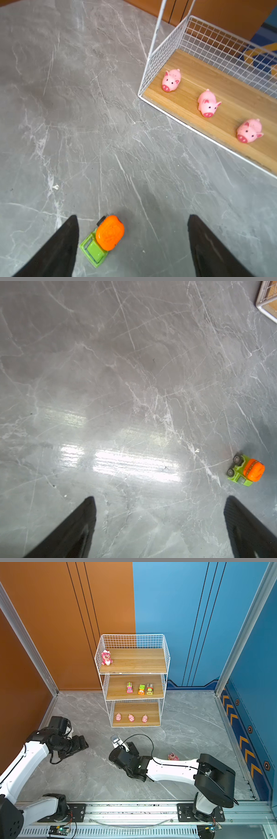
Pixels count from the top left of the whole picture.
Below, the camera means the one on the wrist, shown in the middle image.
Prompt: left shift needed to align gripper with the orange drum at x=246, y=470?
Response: No

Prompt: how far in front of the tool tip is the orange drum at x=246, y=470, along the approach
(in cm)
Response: 11.5 cm

